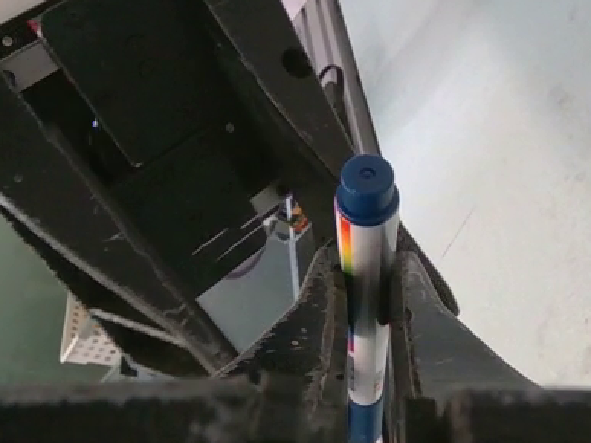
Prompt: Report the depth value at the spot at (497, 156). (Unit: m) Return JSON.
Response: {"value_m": 0.457}

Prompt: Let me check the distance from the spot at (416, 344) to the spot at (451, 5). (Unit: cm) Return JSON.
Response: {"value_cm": 53.9}

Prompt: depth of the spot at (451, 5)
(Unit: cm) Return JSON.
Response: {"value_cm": 56.9}

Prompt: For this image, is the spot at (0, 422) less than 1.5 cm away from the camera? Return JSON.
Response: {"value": false}

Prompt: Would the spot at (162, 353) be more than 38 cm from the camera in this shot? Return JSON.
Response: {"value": false}

